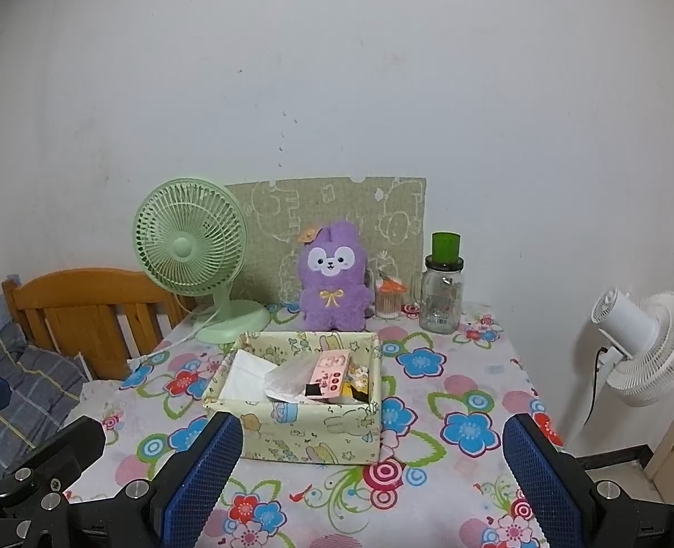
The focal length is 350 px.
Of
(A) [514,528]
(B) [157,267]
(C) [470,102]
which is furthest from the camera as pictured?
(C) [470,102]

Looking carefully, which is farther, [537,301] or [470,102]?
[537,301]

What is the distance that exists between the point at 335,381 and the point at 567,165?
0.678m

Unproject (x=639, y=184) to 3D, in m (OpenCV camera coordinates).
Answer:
(0.733, -0.259, 0.592)

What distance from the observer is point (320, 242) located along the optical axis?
2.302ft

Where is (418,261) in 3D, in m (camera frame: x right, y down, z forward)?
(0.179, -0.029, 0.747)

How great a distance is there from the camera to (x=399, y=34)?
58.5 cm

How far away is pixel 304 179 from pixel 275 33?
34.8cm

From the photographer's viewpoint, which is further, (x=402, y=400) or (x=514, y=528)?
(x=402, y=400)

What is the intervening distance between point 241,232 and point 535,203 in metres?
0.608

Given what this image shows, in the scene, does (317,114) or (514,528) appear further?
(317,114)

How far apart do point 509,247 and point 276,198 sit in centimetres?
52.6

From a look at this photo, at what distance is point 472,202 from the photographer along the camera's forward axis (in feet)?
2.256

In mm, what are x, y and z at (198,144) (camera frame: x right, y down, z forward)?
(-321, -304, 712)

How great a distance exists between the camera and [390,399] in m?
0.474

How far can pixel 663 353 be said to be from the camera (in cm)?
45.6

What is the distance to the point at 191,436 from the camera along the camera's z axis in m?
0.415

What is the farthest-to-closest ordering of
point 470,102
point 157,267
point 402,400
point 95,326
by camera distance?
point 95,326, point 470,102, point 157,267, point 402,400

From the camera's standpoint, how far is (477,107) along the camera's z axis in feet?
2.027

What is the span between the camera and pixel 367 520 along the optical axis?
28.6 cm

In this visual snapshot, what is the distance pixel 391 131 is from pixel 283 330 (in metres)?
0.464

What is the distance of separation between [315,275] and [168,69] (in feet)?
2.038

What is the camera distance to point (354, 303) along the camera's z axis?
659 millimetres
